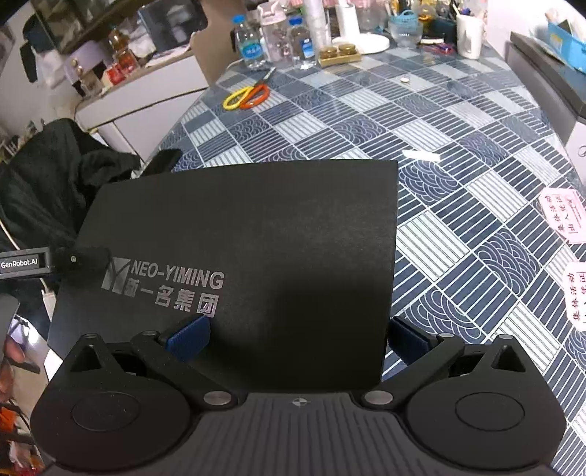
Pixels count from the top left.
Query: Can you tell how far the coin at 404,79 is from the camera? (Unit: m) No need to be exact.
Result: Approximately 0.47 metres.
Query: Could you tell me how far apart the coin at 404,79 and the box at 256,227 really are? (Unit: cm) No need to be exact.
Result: Best guess: 54 centimetres.
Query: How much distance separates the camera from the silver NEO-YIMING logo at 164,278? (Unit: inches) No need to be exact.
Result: Around 6 inches.
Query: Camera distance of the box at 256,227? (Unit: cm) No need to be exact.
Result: Roughly 15 centimetres from the viewpoint.
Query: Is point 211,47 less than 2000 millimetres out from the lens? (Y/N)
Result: Y
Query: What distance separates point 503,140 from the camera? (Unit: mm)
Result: The depth is 338 millimetres.
